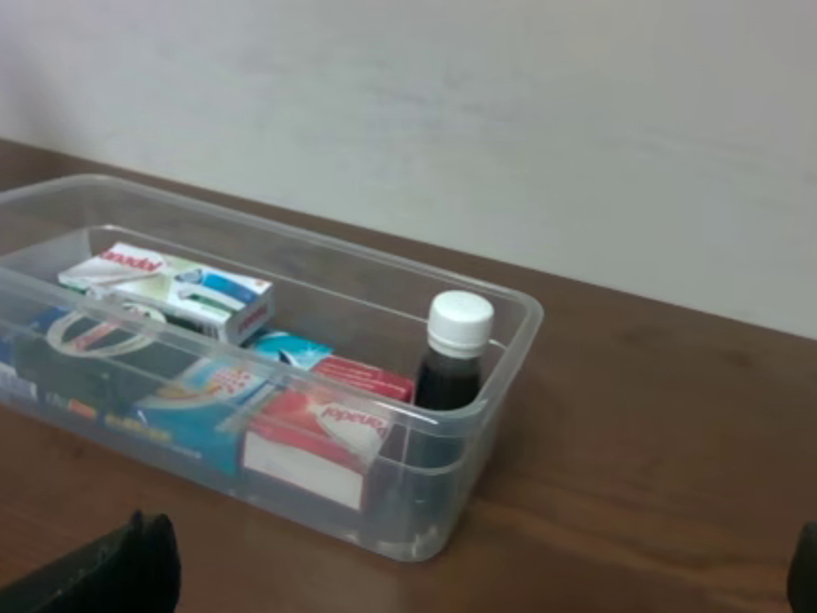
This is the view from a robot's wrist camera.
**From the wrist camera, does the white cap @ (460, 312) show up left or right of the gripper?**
Should be left.

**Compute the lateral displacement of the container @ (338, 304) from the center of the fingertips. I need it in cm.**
Approximately 9 centimeters left.

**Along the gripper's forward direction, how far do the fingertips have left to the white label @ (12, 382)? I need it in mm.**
Approximately 220 millimeters.

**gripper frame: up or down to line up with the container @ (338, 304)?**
The gripper should go down.

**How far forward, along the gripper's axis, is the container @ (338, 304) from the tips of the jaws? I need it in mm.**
283 millimeters or so.

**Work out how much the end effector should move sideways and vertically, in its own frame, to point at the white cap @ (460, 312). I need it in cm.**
Shift 1 centimeter left and 3 centimeters down.

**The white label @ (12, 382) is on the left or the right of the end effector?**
I'd say left.

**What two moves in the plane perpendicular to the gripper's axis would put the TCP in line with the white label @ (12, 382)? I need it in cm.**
You'd move 26 centimeters left and 9 centimeters down.

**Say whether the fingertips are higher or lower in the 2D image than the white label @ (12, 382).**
The fingertips are lower in the 2D image.

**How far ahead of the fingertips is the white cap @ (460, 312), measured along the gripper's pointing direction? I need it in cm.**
About 19 centimeters.

